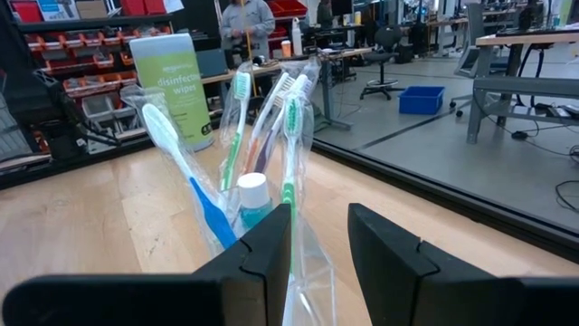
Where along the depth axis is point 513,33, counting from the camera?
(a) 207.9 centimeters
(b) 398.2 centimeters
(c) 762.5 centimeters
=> a
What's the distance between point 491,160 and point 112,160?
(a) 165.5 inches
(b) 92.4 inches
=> b
